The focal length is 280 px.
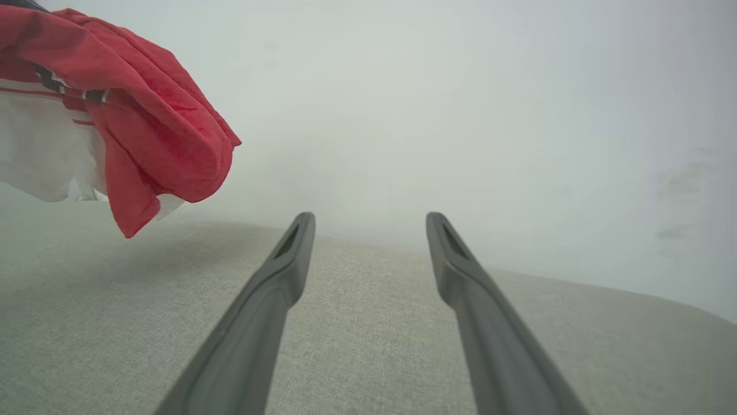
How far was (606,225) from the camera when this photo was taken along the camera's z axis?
48.2cm

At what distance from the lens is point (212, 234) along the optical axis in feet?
1.350

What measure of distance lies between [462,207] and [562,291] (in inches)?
9.27

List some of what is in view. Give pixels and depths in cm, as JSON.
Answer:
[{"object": "plain pale wall", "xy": [461, 86], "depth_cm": 46.7}]

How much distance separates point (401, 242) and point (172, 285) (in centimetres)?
41.7

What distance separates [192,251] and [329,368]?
25.3 cm

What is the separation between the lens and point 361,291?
304 millimetres

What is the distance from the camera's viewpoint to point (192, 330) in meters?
0.243

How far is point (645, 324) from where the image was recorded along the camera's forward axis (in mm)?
288

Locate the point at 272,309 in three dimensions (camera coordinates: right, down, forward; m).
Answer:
(-0.025, 0.027, 0.074)

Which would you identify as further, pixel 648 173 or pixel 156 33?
pixel 156 33

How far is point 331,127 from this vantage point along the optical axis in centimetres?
55.2

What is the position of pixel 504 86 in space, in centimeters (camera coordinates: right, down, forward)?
(22.0, -19.1, 45.0)

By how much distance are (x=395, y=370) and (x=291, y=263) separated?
18.1 centimetres

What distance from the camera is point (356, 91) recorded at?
0.516 m

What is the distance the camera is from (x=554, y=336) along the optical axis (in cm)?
26.3

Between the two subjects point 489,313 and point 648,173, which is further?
point 648,173

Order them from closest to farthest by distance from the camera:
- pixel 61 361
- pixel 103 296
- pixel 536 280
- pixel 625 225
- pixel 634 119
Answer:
pixel 61 361, pixel 103 296, pixel 536 280, pixel 634 119, pixel 625 225
